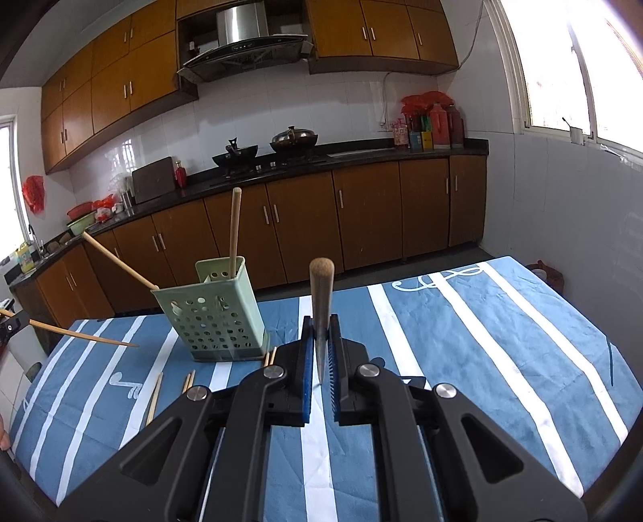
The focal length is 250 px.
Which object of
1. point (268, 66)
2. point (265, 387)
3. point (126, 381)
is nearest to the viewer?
point (265, 387)

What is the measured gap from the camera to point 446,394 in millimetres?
63

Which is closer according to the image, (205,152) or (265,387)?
(265,387)

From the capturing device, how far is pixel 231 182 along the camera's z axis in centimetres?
132.9

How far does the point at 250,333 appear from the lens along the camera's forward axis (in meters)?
0.319

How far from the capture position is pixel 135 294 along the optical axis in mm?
1477

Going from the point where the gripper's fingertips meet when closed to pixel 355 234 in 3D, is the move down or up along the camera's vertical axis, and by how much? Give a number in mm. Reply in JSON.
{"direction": "up", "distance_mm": 200}

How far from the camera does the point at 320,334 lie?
4.36 inches

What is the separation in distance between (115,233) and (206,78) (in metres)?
1.302

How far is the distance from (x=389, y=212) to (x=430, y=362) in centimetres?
131.8

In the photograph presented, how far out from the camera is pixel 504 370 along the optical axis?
24.0 cm

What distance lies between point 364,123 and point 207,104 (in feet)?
4.129

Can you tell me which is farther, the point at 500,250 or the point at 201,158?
the point at 201,158

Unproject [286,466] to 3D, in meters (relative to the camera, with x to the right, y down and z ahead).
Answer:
(-0.036, 0.215, 0.192)

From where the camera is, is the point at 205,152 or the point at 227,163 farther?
the point at 205,152

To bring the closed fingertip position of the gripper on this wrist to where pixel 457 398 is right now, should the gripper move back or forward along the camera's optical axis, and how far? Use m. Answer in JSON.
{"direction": "back", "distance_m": 0.069}

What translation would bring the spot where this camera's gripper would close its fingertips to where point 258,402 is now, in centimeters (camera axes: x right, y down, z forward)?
(-2.0, 0.5, -6.6)

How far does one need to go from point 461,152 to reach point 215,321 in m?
1.737

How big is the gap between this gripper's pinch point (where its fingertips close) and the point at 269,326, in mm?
300

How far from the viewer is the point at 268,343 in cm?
36.6

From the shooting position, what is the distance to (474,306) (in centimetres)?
36.8

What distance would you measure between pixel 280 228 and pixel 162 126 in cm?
139.4

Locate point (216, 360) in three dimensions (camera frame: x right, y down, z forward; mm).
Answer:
(-163, 155, 341)

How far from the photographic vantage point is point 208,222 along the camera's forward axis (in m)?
1.358

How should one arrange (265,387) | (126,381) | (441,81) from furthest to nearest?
(441,81) → (126,381) → (265,387)

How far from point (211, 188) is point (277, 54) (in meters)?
1.064

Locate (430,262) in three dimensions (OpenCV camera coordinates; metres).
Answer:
(0.783, 0.011, 1.669)
